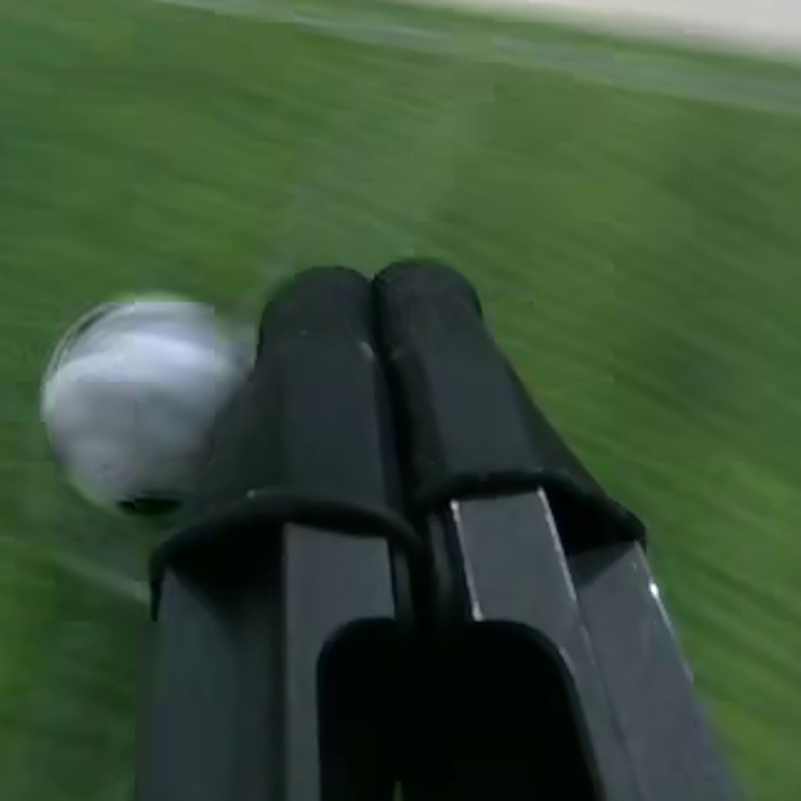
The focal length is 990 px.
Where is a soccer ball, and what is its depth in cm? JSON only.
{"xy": [140, 375], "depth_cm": 9.4}
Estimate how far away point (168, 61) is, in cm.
17.8
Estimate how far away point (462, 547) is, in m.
0.063
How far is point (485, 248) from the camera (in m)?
0.139
